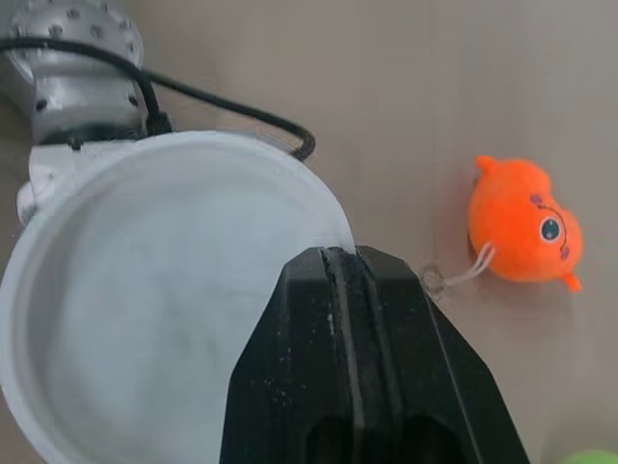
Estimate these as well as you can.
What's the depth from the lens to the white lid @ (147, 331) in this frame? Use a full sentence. In this image, the depth of the white lid @ (147, 331) is roughly 4.1 in.
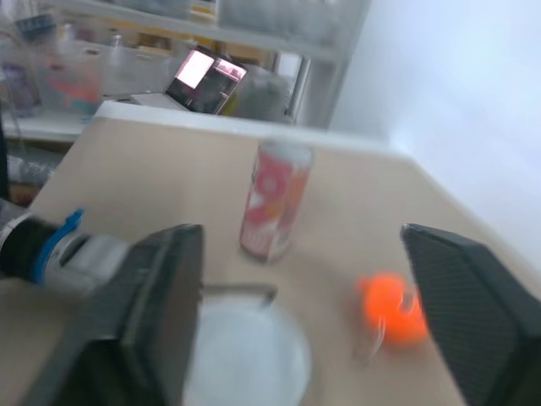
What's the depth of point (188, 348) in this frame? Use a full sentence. In this image, the depth of point (188, 348) is roughly 3.2 in.
